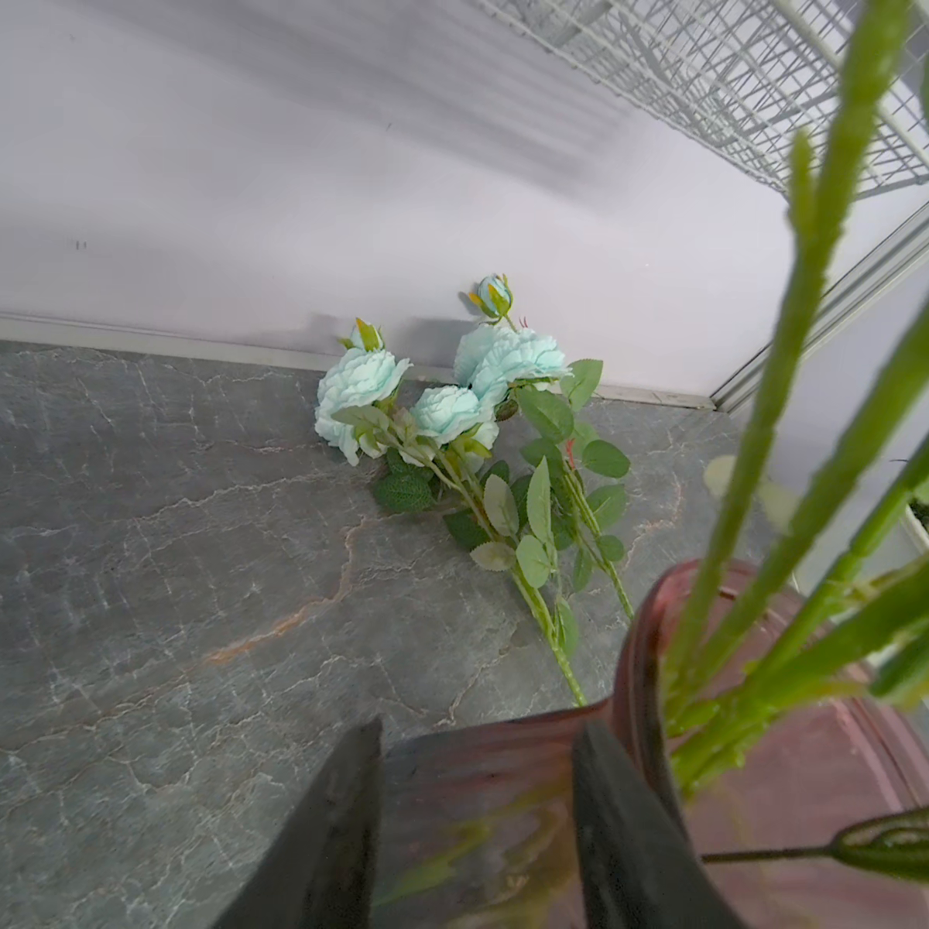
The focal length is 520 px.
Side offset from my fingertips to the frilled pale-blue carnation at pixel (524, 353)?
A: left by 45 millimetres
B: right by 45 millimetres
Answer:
B
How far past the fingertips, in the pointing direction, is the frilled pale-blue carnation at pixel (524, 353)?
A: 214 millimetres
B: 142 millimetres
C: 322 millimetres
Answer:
C
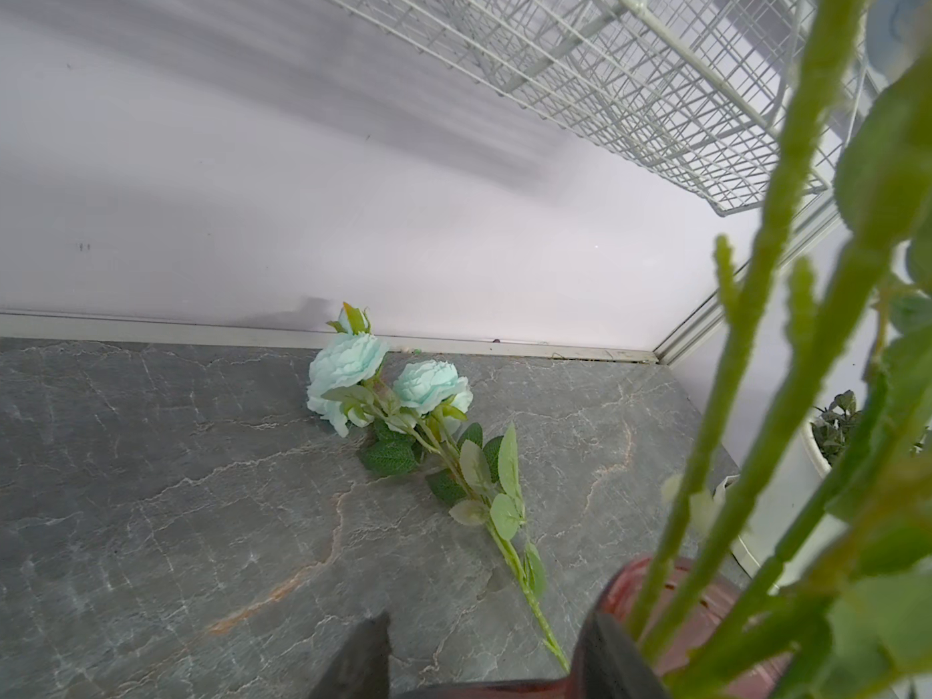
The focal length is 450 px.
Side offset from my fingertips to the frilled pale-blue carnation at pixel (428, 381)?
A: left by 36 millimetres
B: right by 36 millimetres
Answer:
A
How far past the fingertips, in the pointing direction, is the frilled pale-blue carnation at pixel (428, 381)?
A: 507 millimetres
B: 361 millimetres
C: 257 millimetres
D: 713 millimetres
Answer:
C
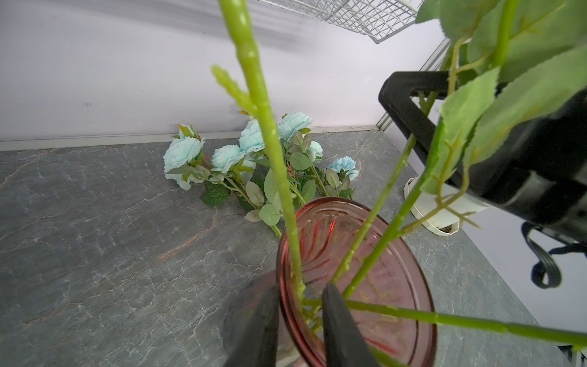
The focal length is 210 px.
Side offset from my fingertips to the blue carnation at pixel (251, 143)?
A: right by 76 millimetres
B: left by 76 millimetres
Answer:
B
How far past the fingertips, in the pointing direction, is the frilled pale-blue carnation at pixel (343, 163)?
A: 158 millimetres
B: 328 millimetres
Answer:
B
